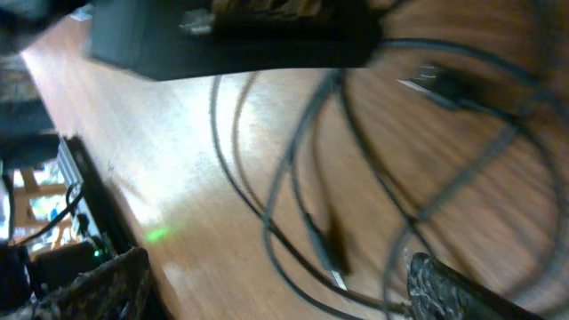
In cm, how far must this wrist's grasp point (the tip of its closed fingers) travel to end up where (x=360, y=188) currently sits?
8.9

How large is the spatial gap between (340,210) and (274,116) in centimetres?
7.8

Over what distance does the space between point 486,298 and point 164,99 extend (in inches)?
11.30

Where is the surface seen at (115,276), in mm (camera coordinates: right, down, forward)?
(-44, 31, 75)

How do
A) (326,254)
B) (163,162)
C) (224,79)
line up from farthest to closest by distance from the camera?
(163,162), (224,79), (326,254)

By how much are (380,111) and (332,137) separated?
3.2cm

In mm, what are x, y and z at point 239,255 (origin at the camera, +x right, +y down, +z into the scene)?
(-35, 81, 241)

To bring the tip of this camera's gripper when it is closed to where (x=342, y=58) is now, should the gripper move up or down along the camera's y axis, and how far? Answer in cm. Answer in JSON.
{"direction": "up", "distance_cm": 7.0}

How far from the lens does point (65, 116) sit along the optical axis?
1.523ft

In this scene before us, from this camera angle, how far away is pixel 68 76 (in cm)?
43.7

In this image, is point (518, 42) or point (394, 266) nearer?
point (518, 42)

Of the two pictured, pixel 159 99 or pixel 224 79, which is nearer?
pixel 224 79

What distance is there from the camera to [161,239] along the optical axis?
318 mm

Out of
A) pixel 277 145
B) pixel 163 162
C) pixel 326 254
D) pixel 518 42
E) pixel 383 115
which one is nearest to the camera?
pixel 518 42

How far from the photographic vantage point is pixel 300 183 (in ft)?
0.639

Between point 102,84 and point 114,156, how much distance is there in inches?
3.70

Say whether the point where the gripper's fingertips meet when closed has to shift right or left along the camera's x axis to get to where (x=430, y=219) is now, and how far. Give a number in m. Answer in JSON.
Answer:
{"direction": "right", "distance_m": 0.077}

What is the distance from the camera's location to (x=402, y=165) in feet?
0.503

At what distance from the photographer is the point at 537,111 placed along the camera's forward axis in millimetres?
118

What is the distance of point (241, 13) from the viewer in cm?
8.7

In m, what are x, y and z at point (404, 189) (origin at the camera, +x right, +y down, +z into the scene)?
(0.065, 0.016, 0.154)

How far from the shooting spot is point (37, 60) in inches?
20.62

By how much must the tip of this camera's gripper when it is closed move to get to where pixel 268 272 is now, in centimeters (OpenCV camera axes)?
(-1.1, 5.3, 12.8)

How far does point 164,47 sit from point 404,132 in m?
0.122

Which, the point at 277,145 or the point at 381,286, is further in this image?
the point at 277,145

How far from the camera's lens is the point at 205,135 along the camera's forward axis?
251 millimetres

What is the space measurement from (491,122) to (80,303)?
16.0 centimetres
